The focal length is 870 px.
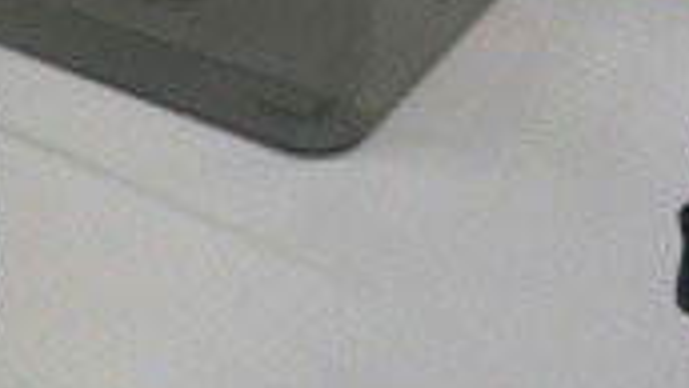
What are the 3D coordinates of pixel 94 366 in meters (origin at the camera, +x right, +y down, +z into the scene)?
(-0.062, 0.043, 0.215)

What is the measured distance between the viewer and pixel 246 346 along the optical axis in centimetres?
22.3

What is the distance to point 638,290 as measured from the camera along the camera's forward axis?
0.251 metres

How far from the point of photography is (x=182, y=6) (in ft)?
0.899

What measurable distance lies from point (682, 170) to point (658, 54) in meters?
0.078

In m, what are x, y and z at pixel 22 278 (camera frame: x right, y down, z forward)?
(-0.089, 0.023, 0.235)

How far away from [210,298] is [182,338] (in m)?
0.015

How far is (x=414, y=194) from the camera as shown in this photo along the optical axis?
0.906 ft

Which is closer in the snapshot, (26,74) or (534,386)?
(534,386)

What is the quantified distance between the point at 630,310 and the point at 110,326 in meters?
0.138

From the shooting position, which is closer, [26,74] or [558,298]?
[558,298]

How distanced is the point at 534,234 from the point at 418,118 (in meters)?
0.065

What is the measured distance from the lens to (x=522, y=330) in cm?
23.6

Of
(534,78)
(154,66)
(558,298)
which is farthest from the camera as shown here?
(534,78)

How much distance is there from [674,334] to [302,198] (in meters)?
0.108

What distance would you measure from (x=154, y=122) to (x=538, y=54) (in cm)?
15.5

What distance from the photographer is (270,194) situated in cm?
27.1

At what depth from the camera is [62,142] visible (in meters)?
0.284

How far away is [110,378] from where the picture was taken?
0.212 meters

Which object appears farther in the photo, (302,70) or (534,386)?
(302,70)

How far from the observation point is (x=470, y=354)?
228mm

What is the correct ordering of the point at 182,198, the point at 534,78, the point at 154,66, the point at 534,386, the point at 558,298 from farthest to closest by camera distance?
1. the point at 534,78
2. the point at 154,66
3. the point at 182,198
4. the point at 558,298
5. the point at 534,386

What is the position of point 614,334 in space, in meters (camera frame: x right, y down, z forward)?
(0.069, 0.035, 0.237)
